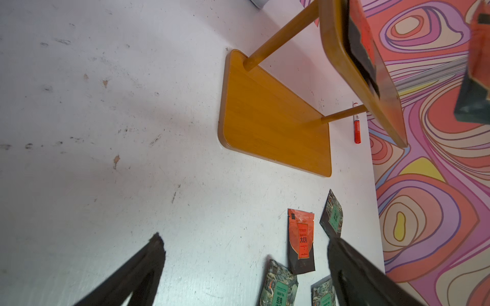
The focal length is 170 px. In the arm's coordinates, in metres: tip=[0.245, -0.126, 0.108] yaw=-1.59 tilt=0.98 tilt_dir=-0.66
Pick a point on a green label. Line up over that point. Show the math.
Green label: at (327, 296)
Where the gripper would land: (179, 227)
Error right in the image ~ 0.277 m
Error up in the image ~ -0.135 m
Image right, in the arm's axes = (cos(yaw), sin(yaw)) = (cos(-1.59), sin(-1.59)) = (-0.019, -1.000)
Image up, in the arm's axes = (-sin(yaw), cos(yaw)) = (1.000, -0.019)
Move = error right * image right + error up * image up = 0.277 * (-0.019, -1.000) + (-0.135) * (1.000, -0.019) = (-0.140, -0.274) m
Target = tip + move = (0.245, -0.126) + (-0.140, -0.274) = (0.105, -0.400) m
Distance to move = sqrt((-0.140)**2 + (-0.274)**2) = 0.308 m
Lined up before the move (within 0.02 m)? 0.308 >= 0.02, so no
